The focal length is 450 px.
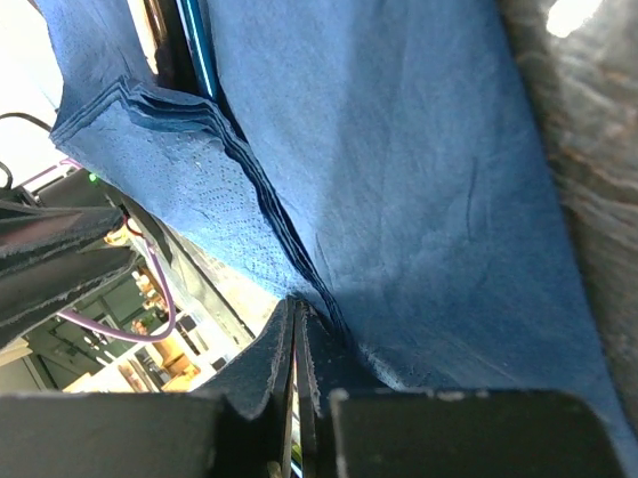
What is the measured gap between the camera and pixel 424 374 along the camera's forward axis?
10.5 cm

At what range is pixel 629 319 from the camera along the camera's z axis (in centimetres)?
5.0

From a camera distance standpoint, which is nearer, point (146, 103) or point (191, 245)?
point (146, 103)

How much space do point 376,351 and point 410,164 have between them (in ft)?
0.228

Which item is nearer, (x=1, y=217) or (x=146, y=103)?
(x=146, y=103)

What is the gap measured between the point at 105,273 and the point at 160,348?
369.5 cm

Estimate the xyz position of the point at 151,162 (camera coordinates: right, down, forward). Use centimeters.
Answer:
(-4.9, -2.2, 12.9)

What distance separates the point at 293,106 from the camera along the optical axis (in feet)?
0.250

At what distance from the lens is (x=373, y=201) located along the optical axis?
7.6 cm

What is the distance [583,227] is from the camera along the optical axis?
0.047 m

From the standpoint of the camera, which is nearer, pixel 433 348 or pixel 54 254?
pixel 433 348

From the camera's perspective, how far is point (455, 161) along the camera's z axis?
0.056 m

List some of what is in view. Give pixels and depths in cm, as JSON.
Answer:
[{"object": "bright-blue strip", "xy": [192, 41], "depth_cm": 8.5}]

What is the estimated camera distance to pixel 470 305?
7.2cm

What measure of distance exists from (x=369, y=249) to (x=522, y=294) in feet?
0.105

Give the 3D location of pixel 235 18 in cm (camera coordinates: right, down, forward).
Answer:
(-1.4, -3.6, 7.3)

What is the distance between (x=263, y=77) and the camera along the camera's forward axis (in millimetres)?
78
